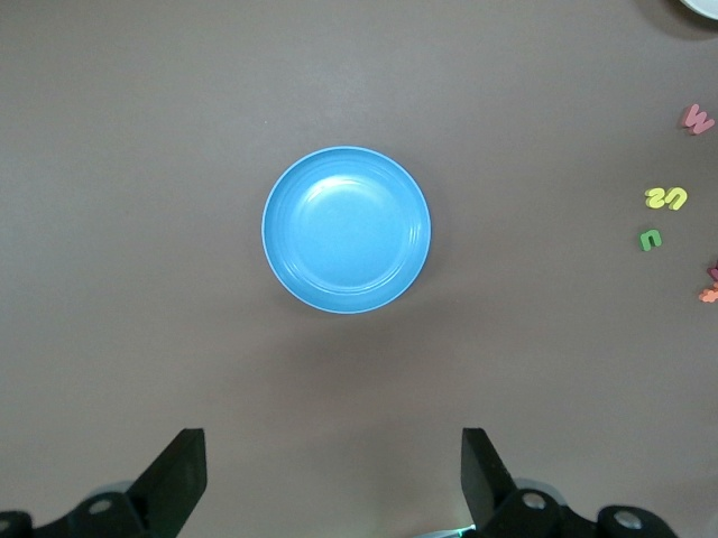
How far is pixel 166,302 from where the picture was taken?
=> About 54.5 centimeters.
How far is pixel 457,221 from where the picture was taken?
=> About 53.2 centimeters.
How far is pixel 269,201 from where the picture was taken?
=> About 49.5 centimeters.
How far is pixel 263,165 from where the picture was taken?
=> About 51.2 centimeters.
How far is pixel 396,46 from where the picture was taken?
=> About 48.6 centimeters.
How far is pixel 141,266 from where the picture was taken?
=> About 53.4 centimeters.
